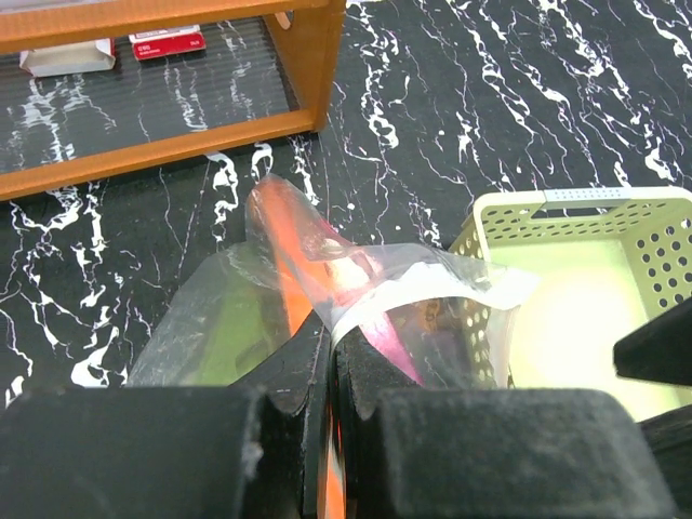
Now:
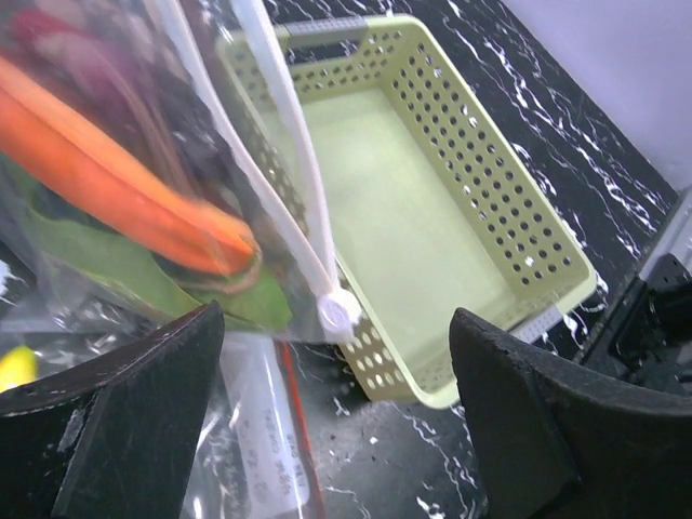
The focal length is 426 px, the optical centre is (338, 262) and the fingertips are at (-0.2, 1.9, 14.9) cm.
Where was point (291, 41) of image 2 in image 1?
[545, 205]
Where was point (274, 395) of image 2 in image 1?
out of view
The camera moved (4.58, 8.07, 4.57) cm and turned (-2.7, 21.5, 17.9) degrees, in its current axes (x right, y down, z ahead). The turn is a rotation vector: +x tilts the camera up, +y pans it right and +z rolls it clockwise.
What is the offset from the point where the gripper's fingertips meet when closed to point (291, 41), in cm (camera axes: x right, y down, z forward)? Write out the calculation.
Same point in image 1: (545, 205)
Lens distortion: small
With the camera's turn undone = (545, 205) rotated by (2.7, -21.5, -17.9) degrees = (347, 158)
Disparity in y = 158 - 41 = 117 px
Pixels from centre = 158 - 262 = -104 px
Depth = (focal length · move down - pixels from centre · move ahead) / disparity = (426 · 8.07 - (-104) · 4.57) / 117 = (3437.82 - (-475.28)) / 117 = 3913.1 / 117 = 33.4 cm
Right of the camera ≈ -3.7 cm
Down from the camera ≈ -17.5 cm
Offset = (right, down, depth) - fingertips = (-3.7, -17.5, 33.4) - (-0.2, 1.9, 14.9) = (-3.5, -19.4, 18.5) cm
Between the fingers? no
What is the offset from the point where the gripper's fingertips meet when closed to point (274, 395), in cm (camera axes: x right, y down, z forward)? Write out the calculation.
Same point in image 1: out of view, so can't triangulate
Estimated depth ≈ 24.9 cm
Right of the camera = (x - centre x) · depth / focal length = (274 - 338) · 24.9 / 426 = -3.7 cm
Down from the camera = (y - centre y) · depth / focal length = (395 - 262) · 24.9 / 426 = 7.8 cm
Offset = (right, down, depth) - fingertips = (-3.7, 7.8, 24.9) - (-0.2, 1.9, 14.9) = (-3.5, 5.9, 10.0) cm
Between the fingers? no
